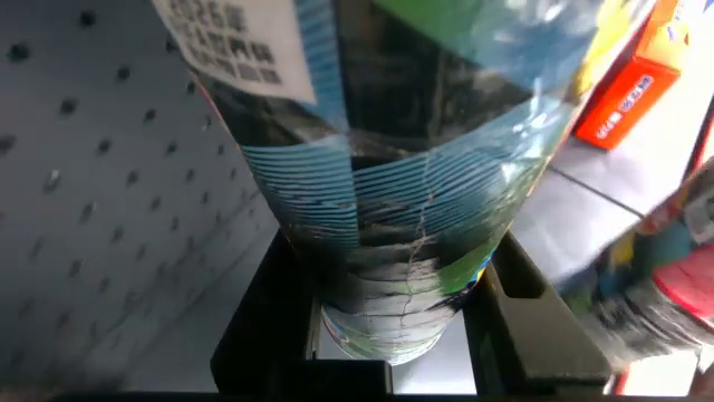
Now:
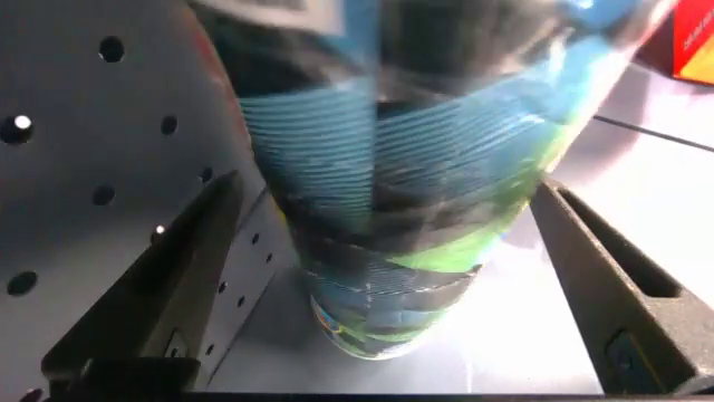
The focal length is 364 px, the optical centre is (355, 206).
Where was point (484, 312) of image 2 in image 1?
hidden
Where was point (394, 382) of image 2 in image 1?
hidden
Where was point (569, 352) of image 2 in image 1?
hidden
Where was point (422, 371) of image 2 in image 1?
hidden
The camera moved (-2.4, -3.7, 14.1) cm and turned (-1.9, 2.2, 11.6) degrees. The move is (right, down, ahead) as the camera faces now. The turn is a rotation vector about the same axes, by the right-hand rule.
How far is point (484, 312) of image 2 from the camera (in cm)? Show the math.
In image 1: hidden, so can't triangulate
Depth by eye ≈ 17.2 cm
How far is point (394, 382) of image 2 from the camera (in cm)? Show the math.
In image 1: hidden, so can't triangulate
Depth by eye ≈ 15.8 cm
